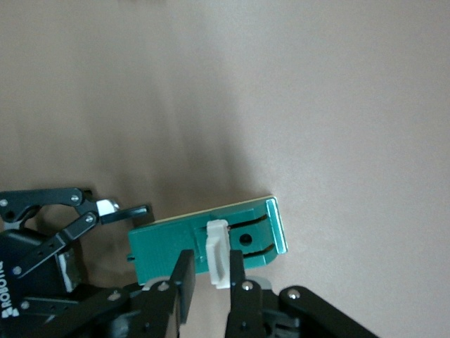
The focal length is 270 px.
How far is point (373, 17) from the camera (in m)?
0.234
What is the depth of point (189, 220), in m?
0.206
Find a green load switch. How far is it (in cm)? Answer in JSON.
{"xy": [255, 225], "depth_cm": 18.8}
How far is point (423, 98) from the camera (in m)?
0.230
